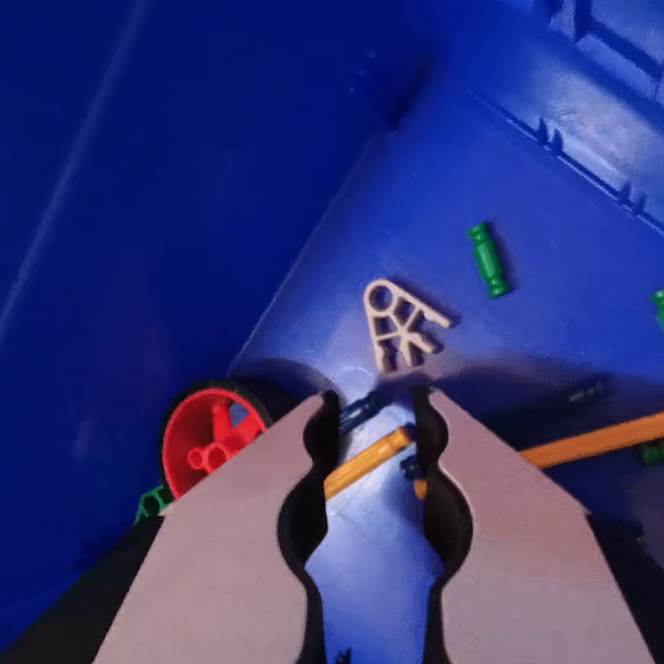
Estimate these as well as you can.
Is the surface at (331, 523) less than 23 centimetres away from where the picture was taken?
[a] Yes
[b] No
[a]
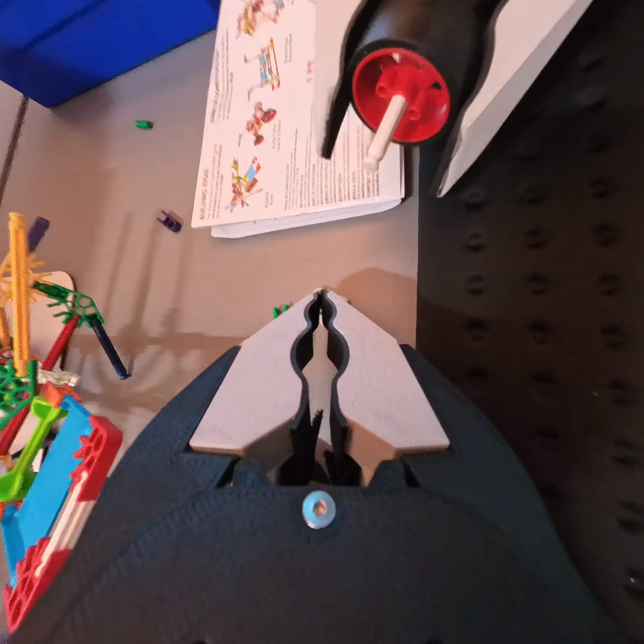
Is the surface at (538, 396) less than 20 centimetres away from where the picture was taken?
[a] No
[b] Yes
[b]
